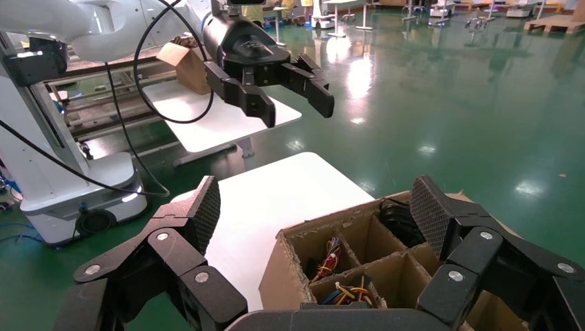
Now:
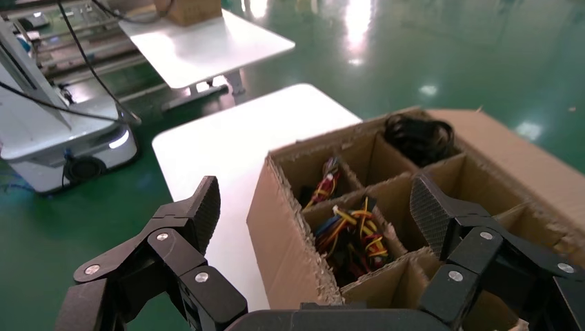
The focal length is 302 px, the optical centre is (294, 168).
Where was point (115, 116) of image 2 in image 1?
[130, 172]
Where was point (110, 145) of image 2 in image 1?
[123, 200]
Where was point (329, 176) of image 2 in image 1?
[332, 254]
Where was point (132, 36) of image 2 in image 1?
[154, 102]
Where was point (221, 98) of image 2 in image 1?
[229, 155]
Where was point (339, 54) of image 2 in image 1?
[341, 117]
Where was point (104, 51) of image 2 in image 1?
[126, 112]
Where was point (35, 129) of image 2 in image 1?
[56, 184]
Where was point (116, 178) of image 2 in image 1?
[124, 232]
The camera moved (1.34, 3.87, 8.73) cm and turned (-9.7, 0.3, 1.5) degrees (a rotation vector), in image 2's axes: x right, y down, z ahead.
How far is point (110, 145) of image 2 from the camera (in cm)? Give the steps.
In image 1: (123, 200)
Lens distortion: small
With the camera's turn undone = (123, 200) rotated by (9.7, -0.3, -1.5) degrees = (122, 153)
Parallax in x = 122 - 110 = 12 px
Pixels from centre = 122 - 294 = -172 px
Depth = (focal length · move right - pixels from centre · move ahead) / parallax = (302 · 1.34 - (-172) · 8.73) / 12 = (404.68 - (-1501.56)) / 12 = 1906.24 / 12 = 158.9 cm
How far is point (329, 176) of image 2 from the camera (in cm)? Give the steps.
In image 1: (332, 254)
Lens distortion: small
With the camera's turn undone = (332, 254) rotated by (9.7, -0.3, -1.5) degrees = (331, 200)
Parallax in y = 200 - 176 = 24 px
Pixels from centre = 200 - 168 = 32 px
Depth = (focal length · move down - pixels from centre · move ahead) / parallax = (302 · 3.87 - 32 · 8.73) / 24 = (1168.74 - 279.36) / 24 = 889.38 / 24 = 37.1 cm
